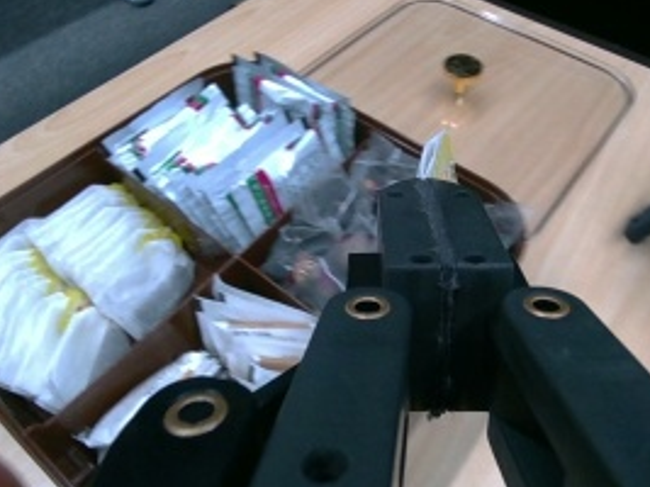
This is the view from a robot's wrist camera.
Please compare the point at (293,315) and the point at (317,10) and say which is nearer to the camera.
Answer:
point at (293,315)
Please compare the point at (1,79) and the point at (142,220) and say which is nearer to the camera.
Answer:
point at (142,220)
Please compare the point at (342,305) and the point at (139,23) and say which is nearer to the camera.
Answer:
point at (342,305)
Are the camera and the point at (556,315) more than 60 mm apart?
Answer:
Yes.
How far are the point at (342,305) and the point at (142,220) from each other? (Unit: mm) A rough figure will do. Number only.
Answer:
286
